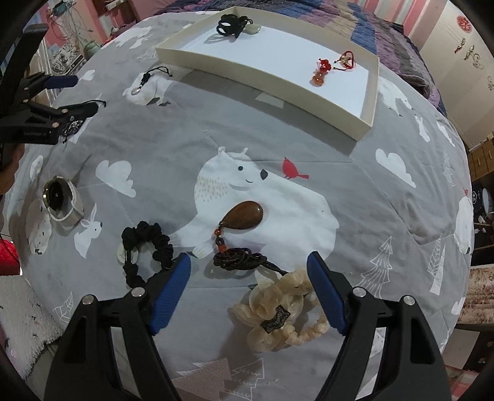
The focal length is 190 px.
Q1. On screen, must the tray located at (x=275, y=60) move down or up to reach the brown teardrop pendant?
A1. Down.

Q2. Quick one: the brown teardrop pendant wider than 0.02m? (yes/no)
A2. Yes.

